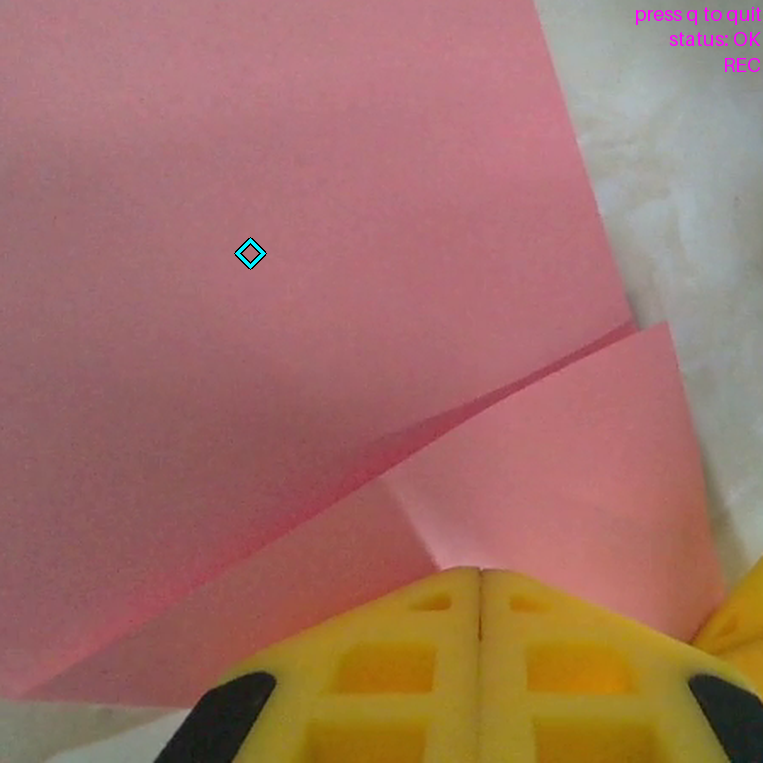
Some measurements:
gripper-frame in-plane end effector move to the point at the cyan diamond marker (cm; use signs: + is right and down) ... -3.0, -4.7
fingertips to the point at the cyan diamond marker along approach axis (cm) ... 1.4
